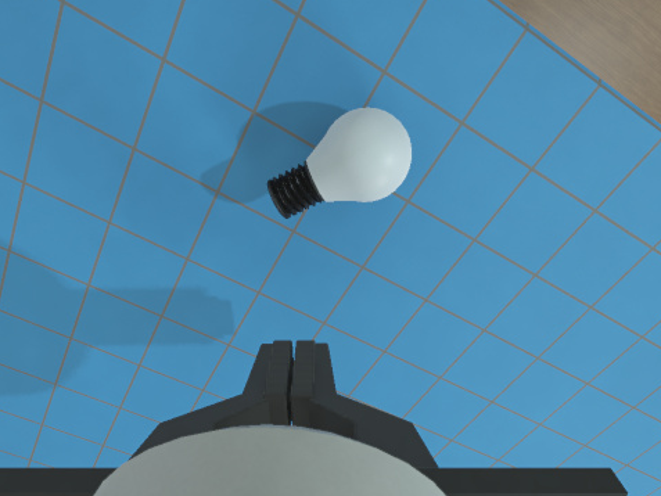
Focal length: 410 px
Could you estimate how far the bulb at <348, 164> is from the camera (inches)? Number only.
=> 3.8
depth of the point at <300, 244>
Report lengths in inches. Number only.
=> 5.1
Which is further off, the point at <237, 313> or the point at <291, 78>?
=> point at <237, 313>
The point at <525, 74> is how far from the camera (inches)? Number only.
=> 4.4
